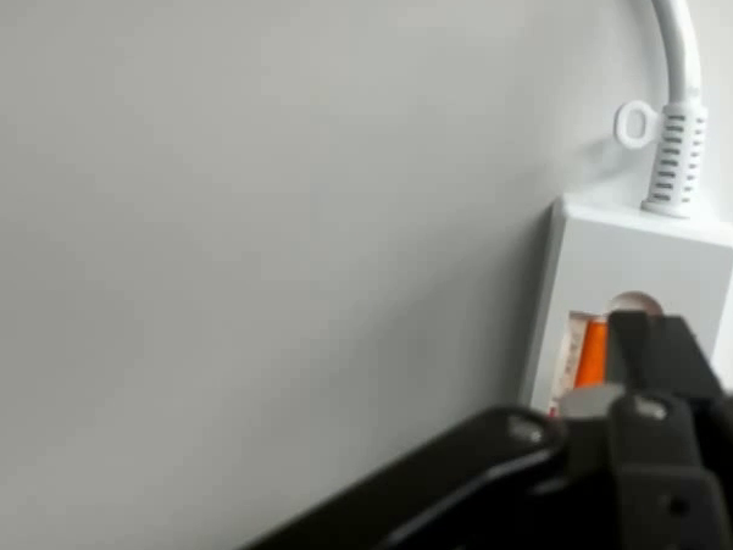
estimated depth of pixel 433,290:
10.5 inches.
pixel 597,306 → pixel 433,290 length:
2.4 inches.
camera-nearest of pixel 597,306 and pixel 88,525:
Pixel 597,306.
pixel 401,34 depth estimate:
10.0 inches.
pixel 325,12 distance from viewpoint:
10.2 inches.
depth of pixel 153,253:
11.2 inches.
pixel 460,394 depth value:
10.7 inches.
